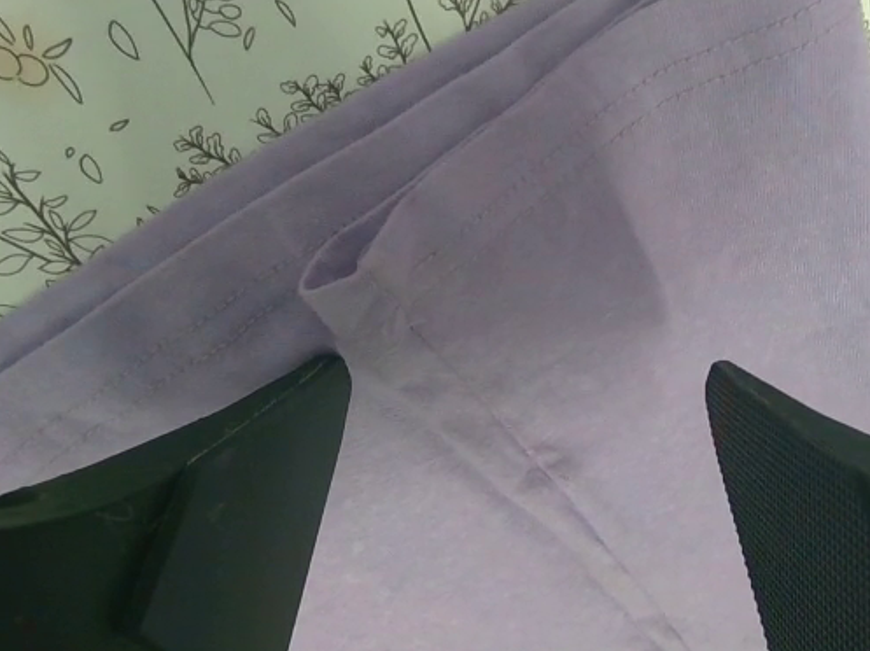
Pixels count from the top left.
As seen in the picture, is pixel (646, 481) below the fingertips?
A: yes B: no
A
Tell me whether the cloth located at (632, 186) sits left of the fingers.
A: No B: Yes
A
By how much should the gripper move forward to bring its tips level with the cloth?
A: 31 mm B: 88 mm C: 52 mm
A
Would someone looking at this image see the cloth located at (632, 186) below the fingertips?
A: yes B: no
B
